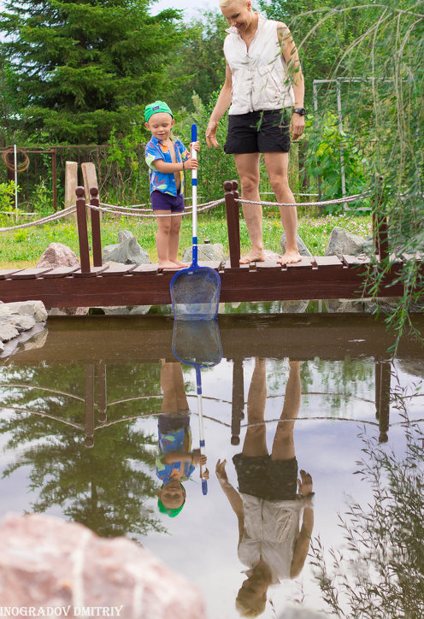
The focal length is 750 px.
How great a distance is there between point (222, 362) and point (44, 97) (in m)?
15.8

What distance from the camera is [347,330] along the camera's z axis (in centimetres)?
601

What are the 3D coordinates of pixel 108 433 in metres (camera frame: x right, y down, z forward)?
(-0.51, 0.61, 3.65)

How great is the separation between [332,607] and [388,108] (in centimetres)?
218

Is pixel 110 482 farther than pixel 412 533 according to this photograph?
Yes

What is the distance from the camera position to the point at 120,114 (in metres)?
17.7

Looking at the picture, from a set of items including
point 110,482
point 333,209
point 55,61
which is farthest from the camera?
point 55,61

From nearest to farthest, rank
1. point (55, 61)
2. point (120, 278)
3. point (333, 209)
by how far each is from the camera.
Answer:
point (120, 278) → point (333, 209) → point (55, 61)

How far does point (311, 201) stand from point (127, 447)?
1106 cm

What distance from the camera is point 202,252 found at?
8749mm

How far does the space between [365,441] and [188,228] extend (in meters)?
8.73

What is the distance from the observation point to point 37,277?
6.83m

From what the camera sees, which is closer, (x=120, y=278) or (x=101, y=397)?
(x=101, y=397)

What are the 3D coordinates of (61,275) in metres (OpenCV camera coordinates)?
(-1.37, -0.31, 6.78)

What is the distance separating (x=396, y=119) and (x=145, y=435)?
6.08 feet

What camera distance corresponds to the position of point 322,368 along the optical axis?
4.79 metres

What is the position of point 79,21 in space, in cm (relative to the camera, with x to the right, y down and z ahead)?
(-313, -683, 1777)

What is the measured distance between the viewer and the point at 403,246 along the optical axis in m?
3.66

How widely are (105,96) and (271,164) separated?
1386cm

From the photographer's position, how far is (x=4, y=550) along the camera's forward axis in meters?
1.48

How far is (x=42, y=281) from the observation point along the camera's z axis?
6829 millimetres

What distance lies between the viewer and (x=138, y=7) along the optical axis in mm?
18368

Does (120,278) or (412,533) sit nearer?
(412,533)
